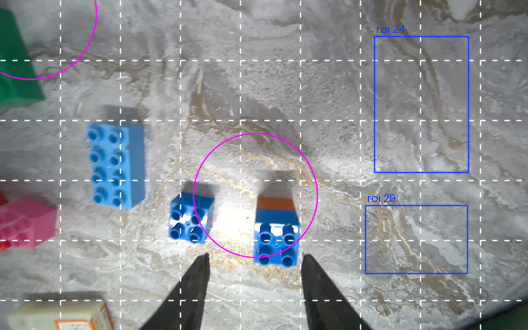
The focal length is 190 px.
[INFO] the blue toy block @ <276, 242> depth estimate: 0.13 m
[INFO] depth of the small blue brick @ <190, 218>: 0.15 m
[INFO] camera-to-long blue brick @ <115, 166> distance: 0.14 m
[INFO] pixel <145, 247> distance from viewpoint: 0.18 m
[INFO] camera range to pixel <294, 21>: 0.13 m
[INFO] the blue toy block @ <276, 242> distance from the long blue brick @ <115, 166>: 0.13 m
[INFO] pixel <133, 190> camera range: 0.16 m
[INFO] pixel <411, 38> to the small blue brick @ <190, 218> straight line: 0.21 m
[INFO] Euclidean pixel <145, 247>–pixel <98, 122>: 0.12 m
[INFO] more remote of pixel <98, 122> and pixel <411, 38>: pixel <98, 122>
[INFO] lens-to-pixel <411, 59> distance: 0.14 m
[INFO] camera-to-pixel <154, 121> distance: 0.16 m
